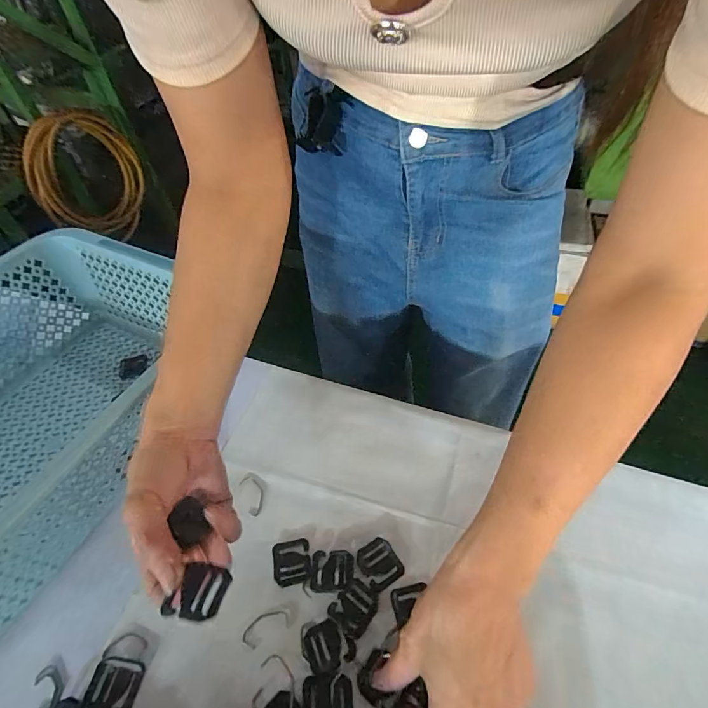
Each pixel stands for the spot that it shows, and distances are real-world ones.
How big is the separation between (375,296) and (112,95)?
145.4cm

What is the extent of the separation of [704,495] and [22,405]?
0.702 m

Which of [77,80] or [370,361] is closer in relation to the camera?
[370,361]

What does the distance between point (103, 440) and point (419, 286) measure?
390 millimetres

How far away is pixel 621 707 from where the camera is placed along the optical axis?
0.891 ft

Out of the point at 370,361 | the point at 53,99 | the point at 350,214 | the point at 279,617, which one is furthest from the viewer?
the point at 53,99

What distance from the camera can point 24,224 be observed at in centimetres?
122.1

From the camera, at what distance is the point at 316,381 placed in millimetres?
455

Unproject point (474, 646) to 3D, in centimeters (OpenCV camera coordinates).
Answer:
(6.8, 16.5, 22.4)

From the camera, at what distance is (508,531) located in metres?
0.229

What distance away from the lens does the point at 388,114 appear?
0.348 m

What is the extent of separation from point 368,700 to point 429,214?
41.7 cm

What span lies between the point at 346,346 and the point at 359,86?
349mm

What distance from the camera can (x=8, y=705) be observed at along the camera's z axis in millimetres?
284

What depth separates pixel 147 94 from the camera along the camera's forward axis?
1.423 meters

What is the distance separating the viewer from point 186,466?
11.19 inches

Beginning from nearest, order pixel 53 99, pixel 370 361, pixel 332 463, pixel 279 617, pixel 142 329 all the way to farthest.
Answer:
pixel 279 617
pixel 332 463
pixel 142 329
pixel 370 361
pixel 53 99

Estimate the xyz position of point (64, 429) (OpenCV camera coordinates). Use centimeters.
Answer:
(-31.5, 8.2, 43.2)

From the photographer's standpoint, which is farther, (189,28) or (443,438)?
(443,438)

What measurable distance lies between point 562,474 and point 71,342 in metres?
0.573

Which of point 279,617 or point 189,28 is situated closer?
point 189,28

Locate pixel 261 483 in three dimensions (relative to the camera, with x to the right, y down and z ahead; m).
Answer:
(-0.089, 0.125, 0.382)

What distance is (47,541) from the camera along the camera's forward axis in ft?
1.148
